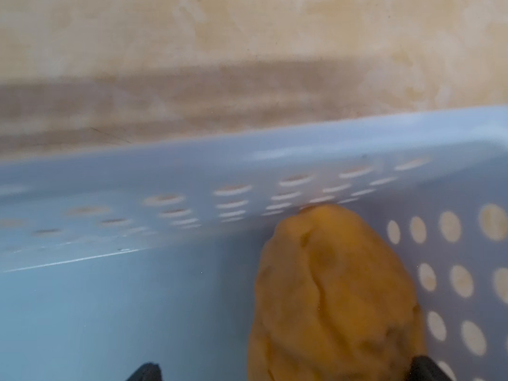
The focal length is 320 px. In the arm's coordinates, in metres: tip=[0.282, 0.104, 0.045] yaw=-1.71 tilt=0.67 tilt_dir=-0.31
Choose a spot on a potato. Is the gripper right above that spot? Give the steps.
Potato: pixel (335, 328)
Where the gripper would land: (287, 380)
Error right in the picture ≈ 0.011 m
Error up in the picture ≈ 0.017 m
Picture right, in the arm's axes = (cos(yaw), sin(yaw)) = (cos(-1.71), sin(-1.71)) = (-0.139, -0.990)
Picture up, in the arm's axes = (-sin(yaw), cos(yaw)) = (0.990, -0.139)
Move = error right · picture right + error up · picture up = 0.011 · (-0.139, -0.990) + 0.017 · (0.990, -0.139) = (0.015, -0.013) m
New position = tip + move = (0.282, 0.104) + (0.015, -0.013) = (0.297, 0.091) m
Distance to move = √(0.015² + (-0.013)²) = 0.01985 m
Lined up (within 0.02 m)? 0.01985 < 0.02, so yes
